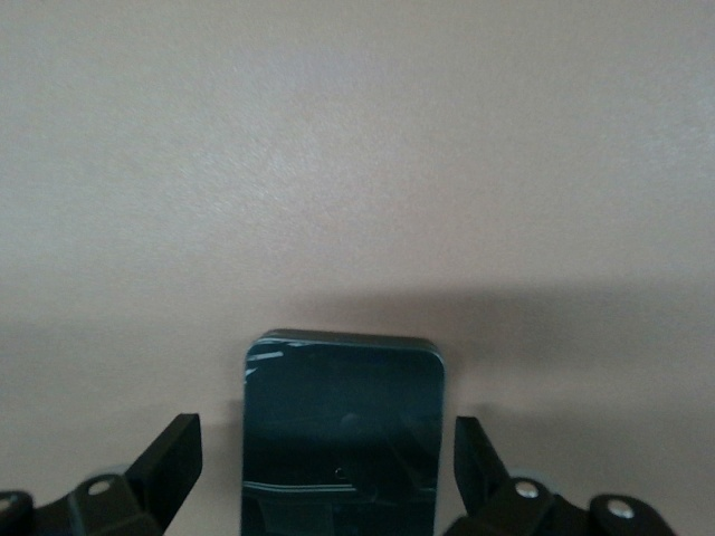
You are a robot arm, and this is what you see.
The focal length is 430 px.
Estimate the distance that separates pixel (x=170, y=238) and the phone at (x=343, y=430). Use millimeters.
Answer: 101mm
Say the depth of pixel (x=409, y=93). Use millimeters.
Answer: 163mm
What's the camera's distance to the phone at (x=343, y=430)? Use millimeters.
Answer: 158mm
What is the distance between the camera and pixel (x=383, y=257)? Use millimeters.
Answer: 167mm
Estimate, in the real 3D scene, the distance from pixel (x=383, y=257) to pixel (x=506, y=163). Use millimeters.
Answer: 58mm
